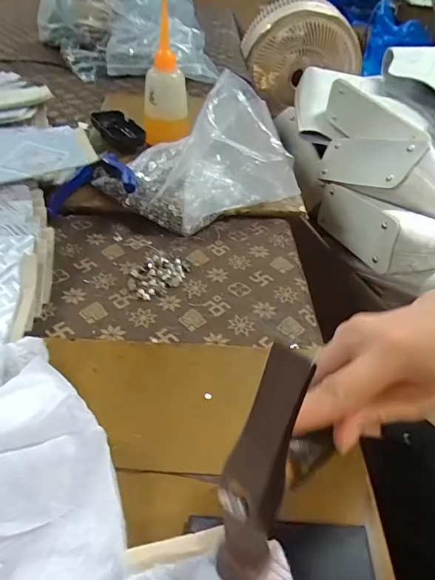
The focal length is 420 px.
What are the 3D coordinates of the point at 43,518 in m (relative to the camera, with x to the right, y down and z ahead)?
(-0.103, 0.135, 0.247)

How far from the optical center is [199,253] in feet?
1.55

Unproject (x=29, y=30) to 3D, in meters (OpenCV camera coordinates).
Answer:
(-0.491, -0.680, 1.094)

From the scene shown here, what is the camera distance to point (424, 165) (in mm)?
632

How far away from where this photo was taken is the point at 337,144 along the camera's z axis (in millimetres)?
859

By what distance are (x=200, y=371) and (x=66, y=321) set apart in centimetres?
13.8

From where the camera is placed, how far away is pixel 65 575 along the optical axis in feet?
0.76

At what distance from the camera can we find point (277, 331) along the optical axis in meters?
0.39

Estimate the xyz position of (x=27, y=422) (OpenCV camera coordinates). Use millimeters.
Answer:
(-112, 78, 245)

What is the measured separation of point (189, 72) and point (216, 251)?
19.86 inches

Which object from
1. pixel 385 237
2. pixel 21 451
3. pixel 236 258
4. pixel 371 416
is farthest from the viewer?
pixel 385 237

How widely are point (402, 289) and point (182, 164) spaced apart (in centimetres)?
41.4

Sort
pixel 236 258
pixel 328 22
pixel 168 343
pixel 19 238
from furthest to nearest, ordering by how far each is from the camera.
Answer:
pixel 328 22, pixel 236 258, pixel 19 238, pixel 168 343

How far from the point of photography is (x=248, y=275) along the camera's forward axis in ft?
1.48

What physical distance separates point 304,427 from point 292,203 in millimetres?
380

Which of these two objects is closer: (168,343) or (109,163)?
(168,343)

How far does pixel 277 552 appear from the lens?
0.24m

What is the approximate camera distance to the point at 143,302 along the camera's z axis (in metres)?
0.41

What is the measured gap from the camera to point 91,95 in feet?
2.68

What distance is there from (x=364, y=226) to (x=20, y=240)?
1.718 feet

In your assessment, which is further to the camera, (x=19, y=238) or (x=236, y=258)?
(x=236, y=258)

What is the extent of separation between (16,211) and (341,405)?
37.7cm

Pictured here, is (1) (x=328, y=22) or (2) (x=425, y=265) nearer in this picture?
(2) (x=425, y=265)
